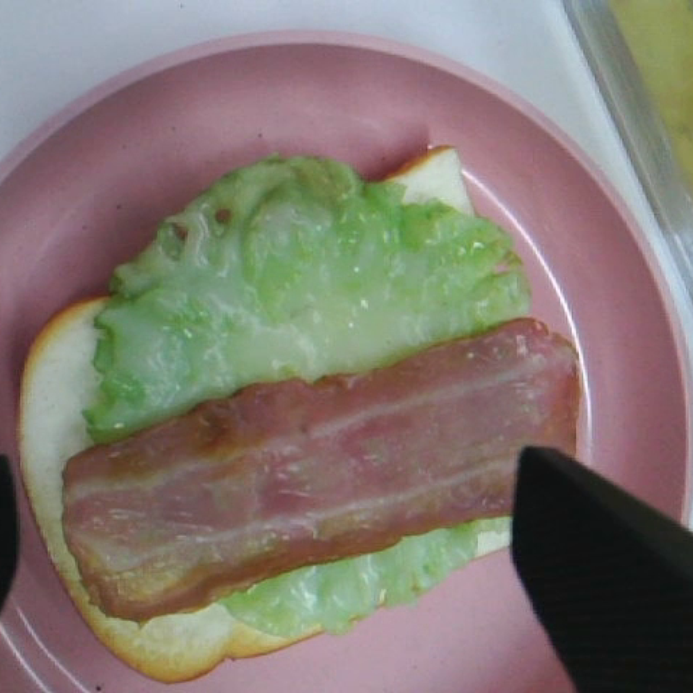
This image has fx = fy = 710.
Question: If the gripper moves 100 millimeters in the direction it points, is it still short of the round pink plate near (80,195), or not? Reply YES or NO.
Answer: NO

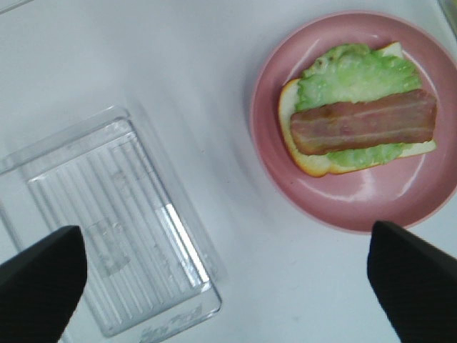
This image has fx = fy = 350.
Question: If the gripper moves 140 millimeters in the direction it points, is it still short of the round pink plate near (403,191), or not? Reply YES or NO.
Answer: YES

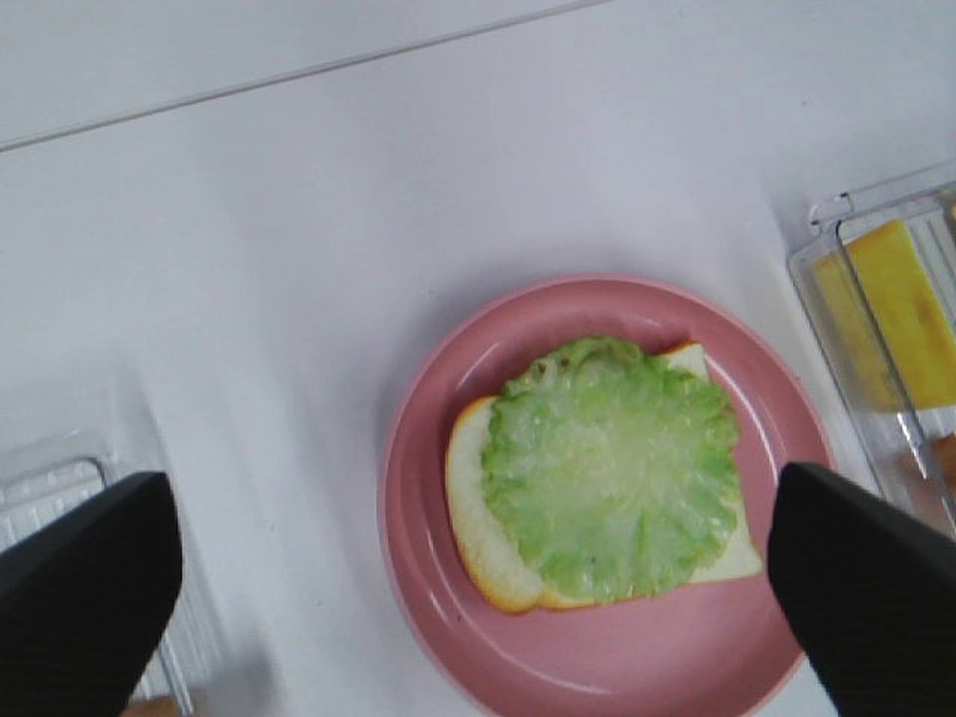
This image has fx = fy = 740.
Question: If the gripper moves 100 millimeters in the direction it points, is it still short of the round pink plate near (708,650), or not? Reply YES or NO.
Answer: YES

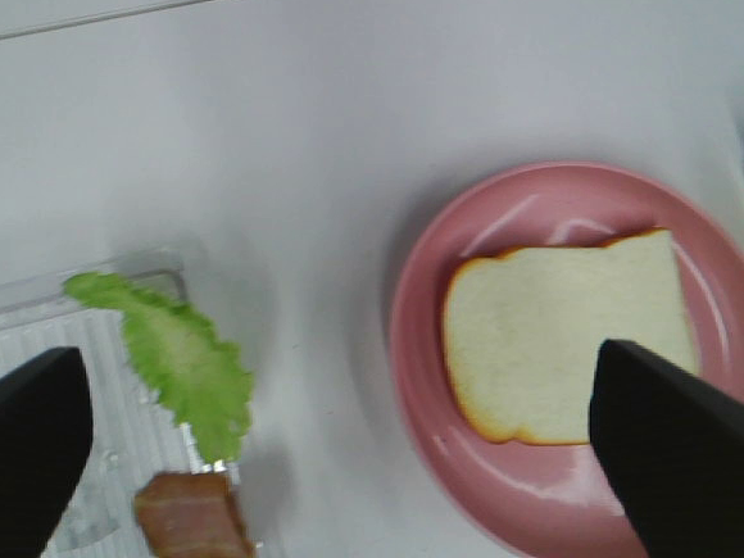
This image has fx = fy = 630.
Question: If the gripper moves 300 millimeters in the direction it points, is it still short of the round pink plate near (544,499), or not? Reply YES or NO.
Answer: NO

